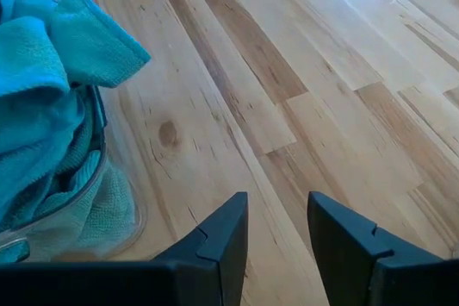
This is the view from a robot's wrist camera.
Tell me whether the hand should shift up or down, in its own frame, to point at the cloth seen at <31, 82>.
up
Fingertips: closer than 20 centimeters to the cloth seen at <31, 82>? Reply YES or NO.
YES
